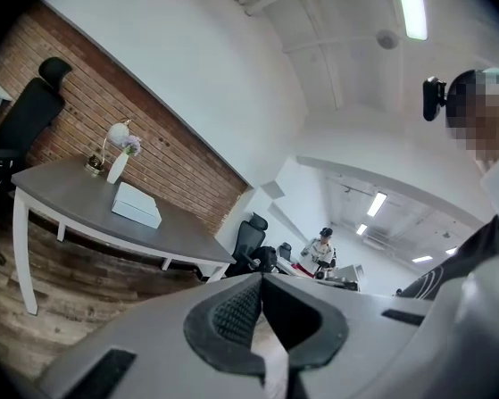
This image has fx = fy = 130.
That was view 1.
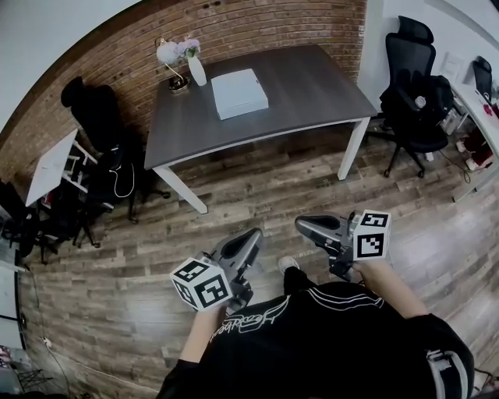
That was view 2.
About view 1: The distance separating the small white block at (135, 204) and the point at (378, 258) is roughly 715 centimetres.
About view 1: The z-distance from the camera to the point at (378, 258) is 384 centimetres.
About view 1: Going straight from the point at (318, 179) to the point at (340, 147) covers 181 centimetres.
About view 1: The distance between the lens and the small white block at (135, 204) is 59 centimetres.
